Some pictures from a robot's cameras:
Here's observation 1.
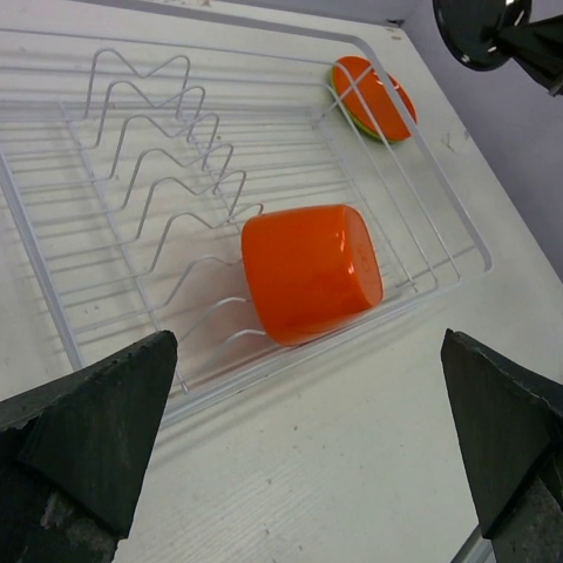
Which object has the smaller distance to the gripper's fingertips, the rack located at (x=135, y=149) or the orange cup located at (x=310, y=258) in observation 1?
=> The orange cup.
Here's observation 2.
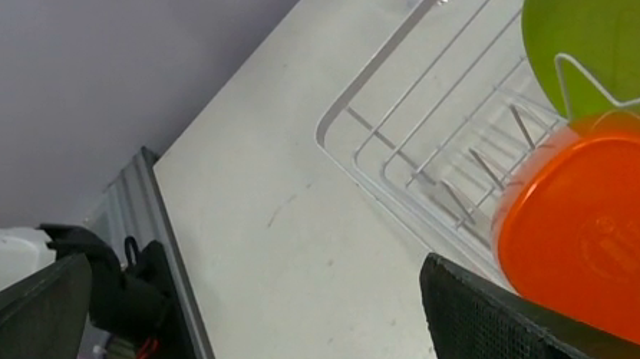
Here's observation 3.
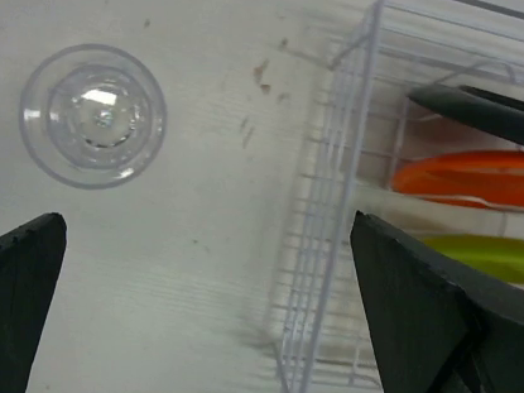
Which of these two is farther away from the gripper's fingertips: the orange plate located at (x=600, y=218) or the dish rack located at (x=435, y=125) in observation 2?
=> The dish rack.
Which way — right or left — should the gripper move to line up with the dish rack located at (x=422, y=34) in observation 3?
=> Right.
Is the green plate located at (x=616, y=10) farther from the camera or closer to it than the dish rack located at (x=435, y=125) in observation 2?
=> Closer.
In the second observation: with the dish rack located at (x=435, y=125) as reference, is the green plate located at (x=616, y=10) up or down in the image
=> Up.
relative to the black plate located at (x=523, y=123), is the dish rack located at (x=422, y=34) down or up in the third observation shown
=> Up.
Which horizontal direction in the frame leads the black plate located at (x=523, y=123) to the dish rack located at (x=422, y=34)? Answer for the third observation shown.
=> Left.
